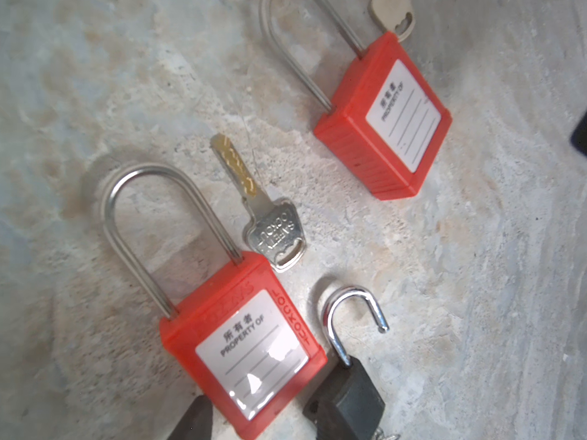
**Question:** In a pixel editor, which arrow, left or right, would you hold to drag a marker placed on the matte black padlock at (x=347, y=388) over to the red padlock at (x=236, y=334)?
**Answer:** Left.

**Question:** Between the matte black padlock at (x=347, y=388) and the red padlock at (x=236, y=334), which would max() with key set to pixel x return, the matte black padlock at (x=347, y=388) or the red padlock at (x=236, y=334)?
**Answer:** The matte black padlock.

